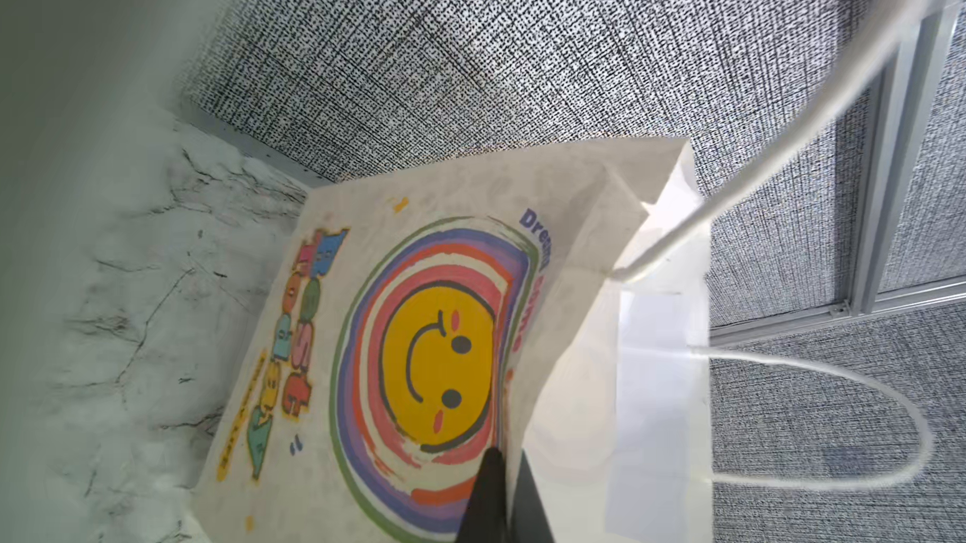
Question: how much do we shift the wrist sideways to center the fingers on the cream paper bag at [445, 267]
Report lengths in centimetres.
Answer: 2.1 cm to the left.

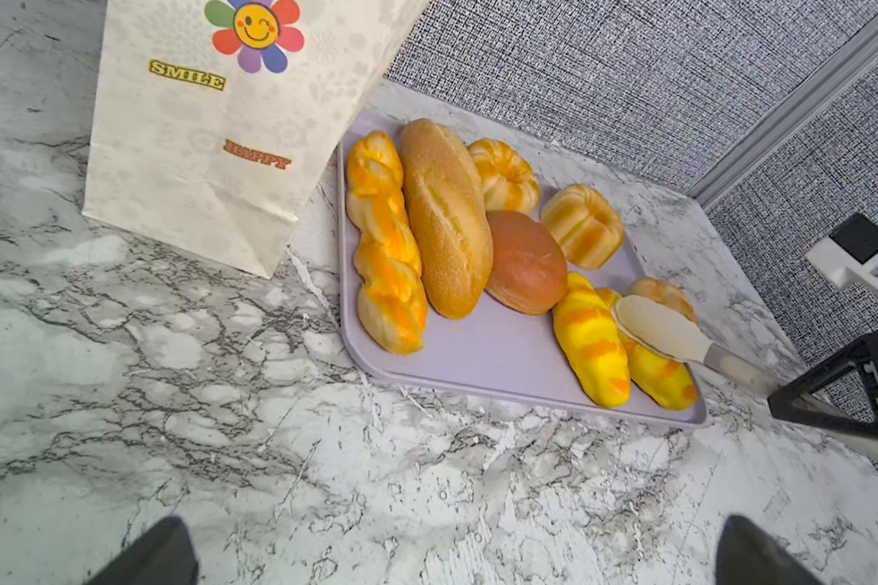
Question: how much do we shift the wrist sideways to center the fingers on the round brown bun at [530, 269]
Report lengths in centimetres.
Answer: 7.4 cm to the right.

